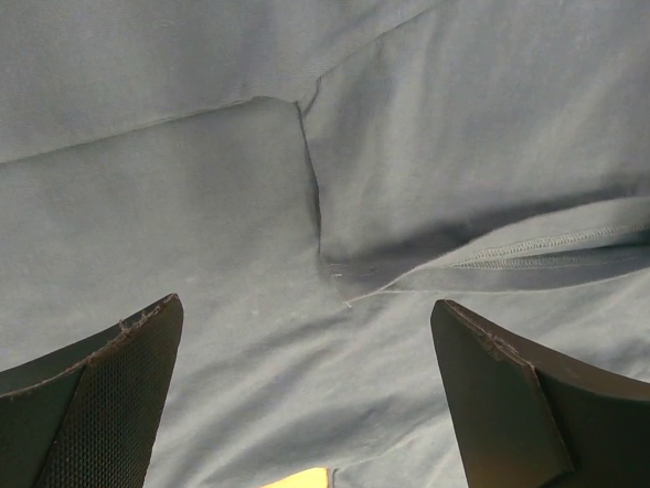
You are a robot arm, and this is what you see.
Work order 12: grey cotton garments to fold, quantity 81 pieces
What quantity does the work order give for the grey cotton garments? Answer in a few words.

81 pieces

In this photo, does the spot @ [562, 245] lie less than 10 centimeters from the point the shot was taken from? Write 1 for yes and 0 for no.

0

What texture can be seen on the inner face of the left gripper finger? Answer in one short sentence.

It has a fine grid of small bumps or dimples.

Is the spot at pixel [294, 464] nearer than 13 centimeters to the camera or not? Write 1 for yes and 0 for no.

0

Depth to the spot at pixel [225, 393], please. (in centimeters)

~23.2 centimeters

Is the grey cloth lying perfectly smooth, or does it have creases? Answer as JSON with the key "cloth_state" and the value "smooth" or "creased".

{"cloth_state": "creased"}

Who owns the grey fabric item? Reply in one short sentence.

The photo doesn't show who owns it, so I can't tell.

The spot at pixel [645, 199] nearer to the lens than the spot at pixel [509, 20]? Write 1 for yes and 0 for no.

0

